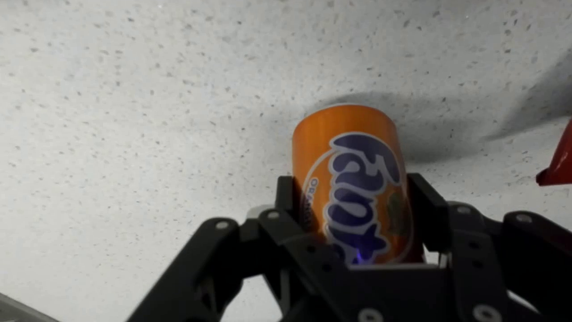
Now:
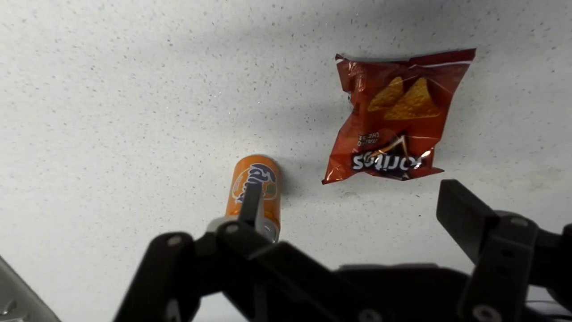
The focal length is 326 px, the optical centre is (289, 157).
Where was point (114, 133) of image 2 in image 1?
[51, 77]
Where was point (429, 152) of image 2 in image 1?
out of view
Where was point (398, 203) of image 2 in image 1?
out of view
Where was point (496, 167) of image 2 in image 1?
out of view
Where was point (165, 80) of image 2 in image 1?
out of view
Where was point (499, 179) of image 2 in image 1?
out of view
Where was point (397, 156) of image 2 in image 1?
out of view
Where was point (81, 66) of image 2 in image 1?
out of view
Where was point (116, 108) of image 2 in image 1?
[36, 13]
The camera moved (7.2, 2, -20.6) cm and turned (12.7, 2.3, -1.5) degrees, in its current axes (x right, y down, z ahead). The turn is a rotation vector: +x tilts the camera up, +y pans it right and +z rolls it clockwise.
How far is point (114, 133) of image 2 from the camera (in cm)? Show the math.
In image 1: (51, 77)
Lens distortion: small
Without the rotation = (51, 77) rotated by (-12.7, -2.3, 1.5) degrees = (40, 143)
Disparity in x = 40 − 114 = -74 px
Pixels from centre = 40 − 289 = -249 px
Depth = (focal length × move right − pixels from centre × move ahead) ÷ disparity = (326 × 7.2 − (-249) × (-20.6)) ÷ (-74) = (2347.2 − 5129.4) ÷ (-74) = -2782.2 ÷ (-74) = 37.6 cm
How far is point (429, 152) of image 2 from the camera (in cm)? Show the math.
In image 1: out of view, so can't triangulate
Depth ≈ 31.8 cm
